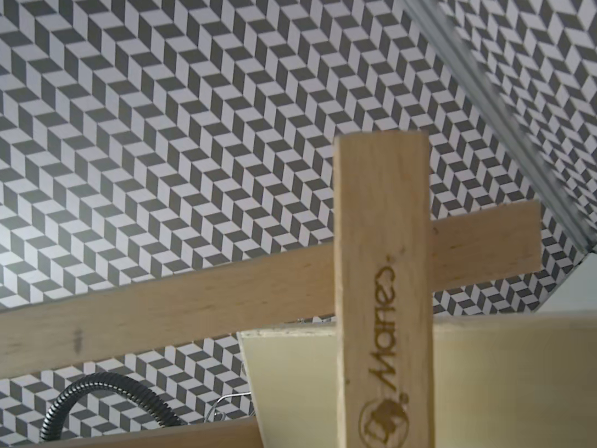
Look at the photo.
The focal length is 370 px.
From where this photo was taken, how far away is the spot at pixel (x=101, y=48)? About 591 mm from the camera.
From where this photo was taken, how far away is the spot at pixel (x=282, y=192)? About 635 mm from the camera.
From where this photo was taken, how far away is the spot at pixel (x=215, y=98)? About 606 mm from the camera.
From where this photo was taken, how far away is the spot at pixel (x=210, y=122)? About 613 mm from the camera.
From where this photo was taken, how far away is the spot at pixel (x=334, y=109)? About 612 mm from the camera.
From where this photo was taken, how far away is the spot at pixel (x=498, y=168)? About 637 mm from the camera.
